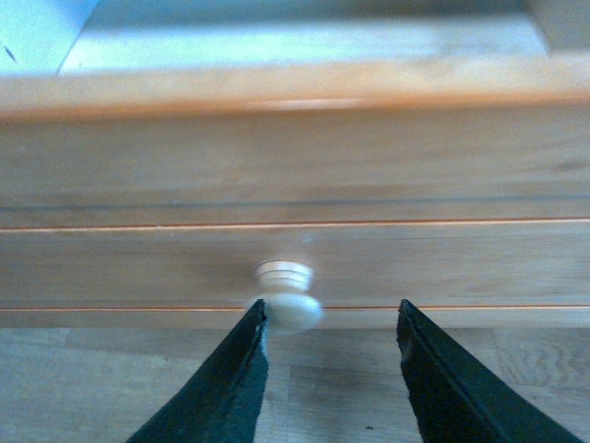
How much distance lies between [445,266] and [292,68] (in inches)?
2.58

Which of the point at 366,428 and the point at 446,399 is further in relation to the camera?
the point at 366,428

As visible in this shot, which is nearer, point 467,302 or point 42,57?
point 467,302

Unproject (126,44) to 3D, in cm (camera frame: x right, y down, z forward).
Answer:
(-12.4, -13.2, 26.6)

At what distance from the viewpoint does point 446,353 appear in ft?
0.243

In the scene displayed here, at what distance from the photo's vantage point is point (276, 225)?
9.5cm

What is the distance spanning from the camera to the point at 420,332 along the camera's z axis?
83mm

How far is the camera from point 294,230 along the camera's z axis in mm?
97

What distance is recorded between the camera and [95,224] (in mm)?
96

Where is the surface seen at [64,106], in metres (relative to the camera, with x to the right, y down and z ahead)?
(-0.049, -0.025, 0.076)

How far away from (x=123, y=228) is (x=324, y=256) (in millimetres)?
54

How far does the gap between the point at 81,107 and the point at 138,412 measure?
420 mm

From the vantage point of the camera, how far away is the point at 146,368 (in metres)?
0.427

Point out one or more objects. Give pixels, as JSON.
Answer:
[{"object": "knob", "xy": [288, 299]}]

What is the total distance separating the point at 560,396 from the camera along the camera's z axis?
392 mm

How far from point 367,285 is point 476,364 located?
0.045 meters

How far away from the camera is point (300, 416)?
1.287 feet
